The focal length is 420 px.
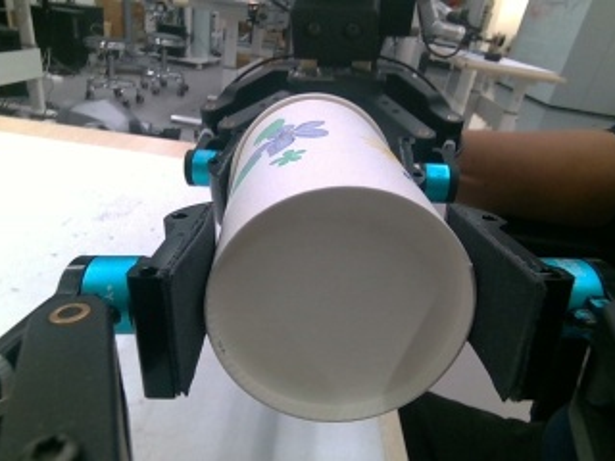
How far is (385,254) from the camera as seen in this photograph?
79 millimetres

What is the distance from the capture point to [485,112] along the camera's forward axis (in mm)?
3118

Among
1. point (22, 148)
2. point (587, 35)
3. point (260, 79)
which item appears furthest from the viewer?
point (587, 35)

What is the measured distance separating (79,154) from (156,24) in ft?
14.819

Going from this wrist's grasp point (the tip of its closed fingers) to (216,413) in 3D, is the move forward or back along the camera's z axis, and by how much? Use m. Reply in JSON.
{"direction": "forward", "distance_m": 0.090}

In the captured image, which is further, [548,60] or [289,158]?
[548,60]

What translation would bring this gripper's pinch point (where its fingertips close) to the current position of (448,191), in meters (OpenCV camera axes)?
(0.048, -0.022, 0.046)

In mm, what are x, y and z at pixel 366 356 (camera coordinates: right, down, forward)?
(12, 25, 84)

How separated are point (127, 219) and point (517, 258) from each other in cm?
33.2

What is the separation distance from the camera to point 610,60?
457.7 cm

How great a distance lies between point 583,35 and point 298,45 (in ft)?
18.336

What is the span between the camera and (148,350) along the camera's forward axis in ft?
0.246

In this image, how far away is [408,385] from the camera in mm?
86

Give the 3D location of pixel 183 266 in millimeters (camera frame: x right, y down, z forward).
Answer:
(-24, 7, 78)

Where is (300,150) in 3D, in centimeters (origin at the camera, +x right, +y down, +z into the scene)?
(-0.2, -1.8, 9.7)

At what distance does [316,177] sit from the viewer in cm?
7.9

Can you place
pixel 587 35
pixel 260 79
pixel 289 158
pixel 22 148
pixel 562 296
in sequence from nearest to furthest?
pixel 562 296 → pixel 289 158 → pixel 260 79 → pixel 22 148 → pixel 587 35

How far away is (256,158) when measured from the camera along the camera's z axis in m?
0.110

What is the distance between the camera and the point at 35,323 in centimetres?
6.1

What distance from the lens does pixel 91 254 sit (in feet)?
0.981

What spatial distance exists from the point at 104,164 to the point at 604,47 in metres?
5.635

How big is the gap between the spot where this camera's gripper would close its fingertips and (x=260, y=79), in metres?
0.137

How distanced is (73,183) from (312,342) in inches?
15.26

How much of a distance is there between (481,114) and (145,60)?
3.092 m

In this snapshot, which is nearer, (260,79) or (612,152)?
(260,79)

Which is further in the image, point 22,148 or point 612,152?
point 22,148

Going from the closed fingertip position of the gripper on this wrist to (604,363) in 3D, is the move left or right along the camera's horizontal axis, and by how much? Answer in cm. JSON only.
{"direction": "right", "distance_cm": 4.0}
